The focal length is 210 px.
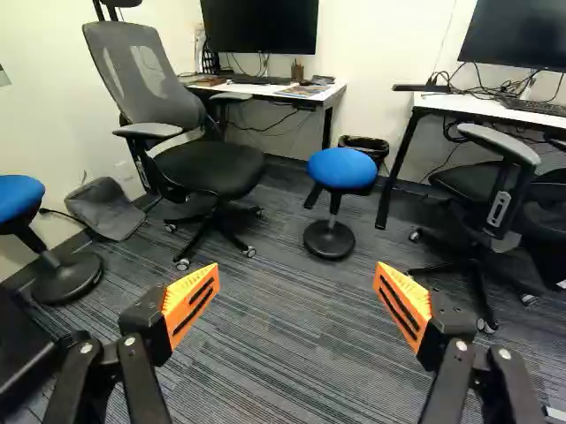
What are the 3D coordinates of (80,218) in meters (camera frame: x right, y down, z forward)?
(-1.242, -0.013, 1.228)

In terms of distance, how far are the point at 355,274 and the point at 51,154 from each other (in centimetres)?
180.6

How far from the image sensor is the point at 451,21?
116.6 cm

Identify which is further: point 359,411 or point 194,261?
point 194,261

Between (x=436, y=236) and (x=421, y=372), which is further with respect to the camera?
(x=436, y=236)

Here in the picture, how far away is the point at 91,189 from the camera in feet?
4.119

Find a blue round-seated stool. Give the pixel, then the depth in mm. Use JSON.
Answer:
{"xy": [341, 168], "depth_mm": 913}

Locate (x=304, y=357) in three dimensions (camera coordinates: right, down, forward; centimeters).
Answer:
(5.9, 57.1, 87.5)

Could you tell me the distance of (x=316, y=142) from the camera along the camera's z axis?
1.922 metres

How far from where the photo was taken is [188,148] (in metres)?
1.121

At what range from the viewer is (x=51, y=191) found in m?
1.140

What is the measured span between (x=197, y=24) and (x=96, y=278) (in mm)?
1867

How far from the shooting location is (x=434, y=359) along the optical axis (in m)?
0.106

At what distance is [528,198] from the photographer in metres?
0.673

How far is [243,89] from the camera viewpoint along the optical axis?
4.379 feet

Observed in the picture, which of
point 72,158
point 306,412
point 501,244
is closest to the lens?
point 306,412

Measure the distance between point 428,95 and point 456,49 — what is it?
1.204 feet

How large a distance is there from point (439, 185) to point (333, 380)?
954mm
